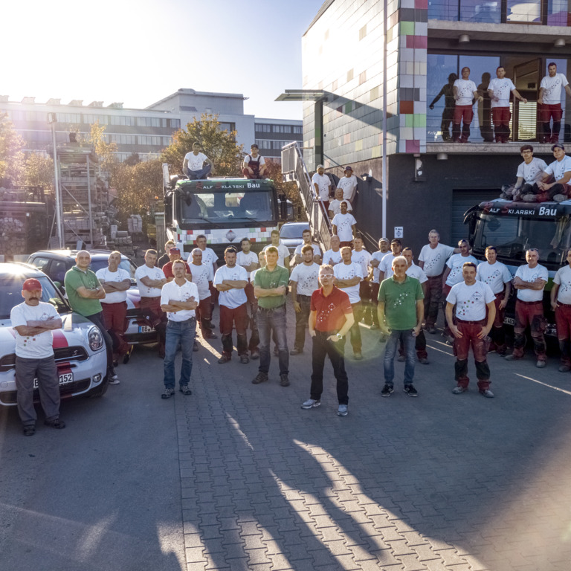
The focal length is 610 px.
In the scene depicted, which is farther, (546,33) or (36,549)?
(546,33)

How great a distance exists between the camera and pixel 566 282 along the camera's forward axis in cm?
915

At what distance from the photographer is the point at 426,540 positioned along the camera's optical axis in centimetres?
466

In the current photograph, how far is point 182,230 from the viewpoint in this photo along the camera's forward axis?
566 inches

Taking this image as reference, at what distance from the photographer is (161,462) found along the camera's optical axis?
6117 millimetres

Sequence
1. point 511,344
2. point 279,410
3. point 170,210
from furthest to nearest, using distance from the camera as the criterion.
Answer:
point 170,210 → point 511,344 → point 279,410

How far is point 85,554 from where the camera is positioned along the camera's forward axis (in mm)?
4484

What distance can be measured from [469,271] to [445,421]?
2035 mm

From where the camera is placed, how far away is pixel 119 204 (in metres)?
48.8

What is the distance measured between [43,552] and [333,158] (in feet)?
62.2

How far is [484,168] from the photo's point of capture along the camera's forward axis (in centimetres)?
1716

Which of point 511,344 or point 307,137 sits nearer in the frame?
point 511,344

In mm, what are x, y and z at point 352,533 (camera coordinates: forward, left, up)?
(4766, -521, -1942)

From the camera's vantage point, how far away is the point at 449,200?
17047mm

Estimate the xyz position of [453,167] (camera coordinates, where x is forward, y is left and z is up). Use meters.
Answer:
(16.89, -4.67, 3.27)

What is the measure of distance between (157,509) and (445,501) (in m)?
2.47

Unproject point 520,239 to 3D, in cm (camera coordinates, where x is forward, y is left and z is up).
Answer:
(1072, -413, 82)

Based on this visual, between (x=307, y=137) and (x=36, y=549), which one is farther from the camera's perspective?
(x=307, y=137)

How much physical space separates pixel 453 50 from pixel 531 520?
15.1 metres

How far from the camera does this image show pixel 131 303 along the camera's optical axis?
34.0ft

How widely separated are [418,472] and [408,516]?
89 centimetres

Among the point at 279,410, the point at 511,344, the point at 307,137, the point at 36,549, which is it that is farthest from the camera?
the point at 307,137

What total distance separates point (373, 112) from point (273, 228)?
212 inches
